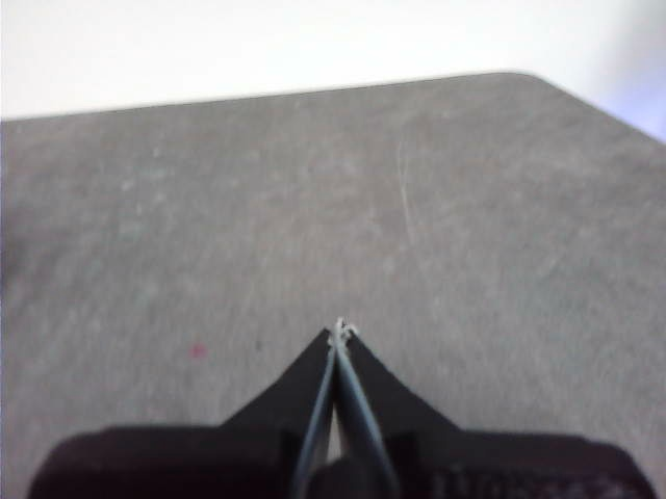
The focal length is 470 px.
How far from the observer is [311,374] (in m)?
0.099

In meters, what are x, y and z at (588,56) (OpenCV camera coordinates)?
(0.395, -0.307, 0.754)

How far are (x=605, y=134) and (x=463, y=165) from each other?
0.186 metres

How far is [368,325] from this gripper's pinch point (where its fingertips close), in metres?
0.170

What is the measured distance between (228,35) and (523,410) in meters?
0.623

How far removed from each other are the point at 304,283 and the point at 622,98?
0.743 meters

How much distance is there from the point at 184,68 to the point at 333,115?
23.6 cm

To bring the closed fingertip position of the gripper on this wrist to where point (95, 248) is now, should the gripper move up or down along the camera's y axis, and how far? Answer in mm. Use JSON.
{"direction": "up", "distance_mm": 25}

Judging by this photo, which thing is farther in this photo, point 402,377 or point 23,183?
point 23,183

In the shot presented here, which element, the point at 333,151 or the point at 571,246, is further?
the point at 333,151

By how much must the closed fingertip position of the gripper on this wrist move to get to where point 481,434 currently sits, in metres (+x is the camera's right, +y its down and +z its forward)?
(0.018, -0.003, -0.075)

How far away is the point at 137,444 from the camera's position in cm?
5.5

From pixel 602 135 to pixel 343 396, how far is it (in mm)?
543

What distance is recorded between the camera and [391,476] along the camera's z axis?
6.9cm

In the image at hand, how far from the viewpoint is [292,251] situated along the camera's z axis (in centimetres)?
37.3

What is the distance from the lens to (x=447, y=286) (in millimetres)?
330

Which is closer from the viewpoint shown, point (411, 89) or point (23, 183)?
point (23, 183)

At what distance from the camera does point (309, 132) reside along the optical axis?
58.6 centimetres

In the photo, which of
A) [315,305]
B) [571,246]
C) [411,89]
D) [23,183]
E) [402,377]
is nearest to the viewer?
[402,377]

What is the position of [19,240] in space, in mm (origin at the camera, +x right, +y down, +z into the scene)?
(-276, -6, 404)

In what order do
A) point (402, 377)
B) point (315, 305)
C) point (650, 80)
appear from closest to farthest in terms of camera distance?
point (402, 377)
point (315, 305)
point (650, 80)

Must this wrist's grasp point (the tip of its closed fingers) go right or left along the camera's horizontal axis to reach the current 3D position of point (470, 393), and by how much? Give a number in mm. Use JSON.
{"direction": "right", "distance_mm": 70}

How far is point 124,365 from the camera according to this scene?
0.924 ft

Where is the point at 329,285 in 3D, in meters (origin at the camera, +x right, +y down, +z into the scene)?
(-0.009, 0.027, 0.337)

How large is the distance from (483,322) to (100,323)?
25.0cm

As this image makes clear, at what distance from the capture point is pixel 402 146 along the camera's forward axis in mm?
537

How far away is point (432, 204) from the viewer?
0.425 meters
